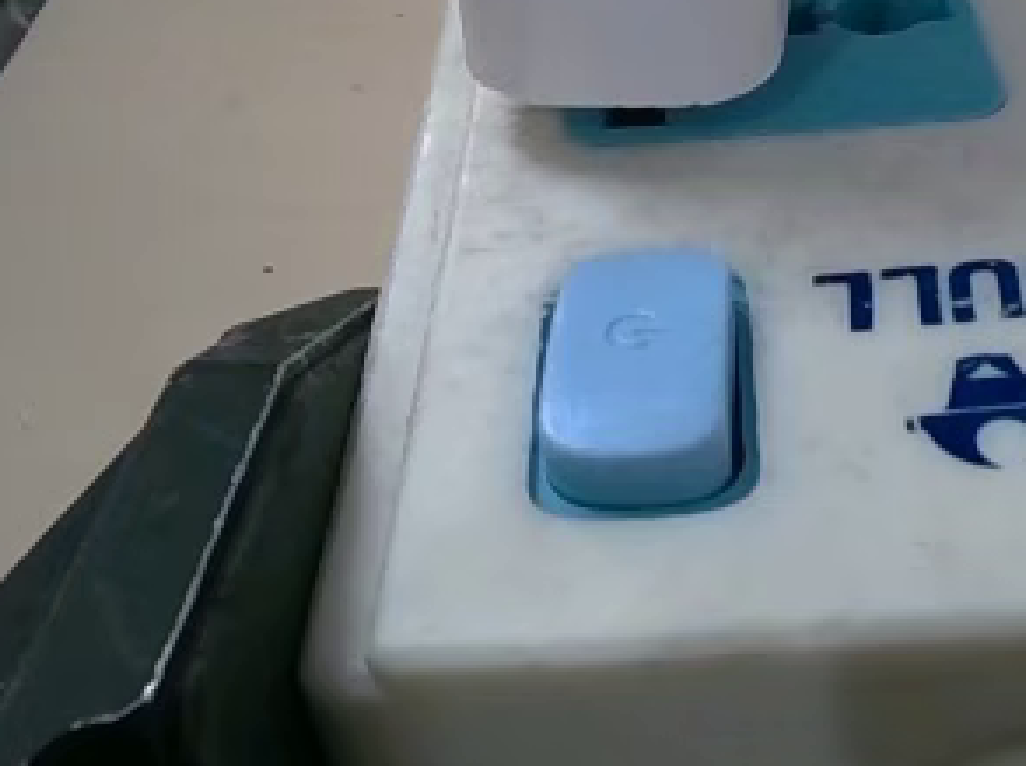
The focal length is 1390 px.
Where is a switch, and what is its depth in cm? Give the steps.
Location: (635, 414)
Endpoints: (541, 379), (740, 379)
Size in the image = 740 − 541 = 199 px
Real size ≈ 1.1 cm
Distance = focal length × real size / size in the image = 1390 × 1.1 / 199 = 7.7 cm
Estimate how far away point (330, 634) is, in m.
0.07
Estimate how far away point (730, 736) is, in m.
0.07
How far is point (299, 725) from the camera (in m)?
0.07
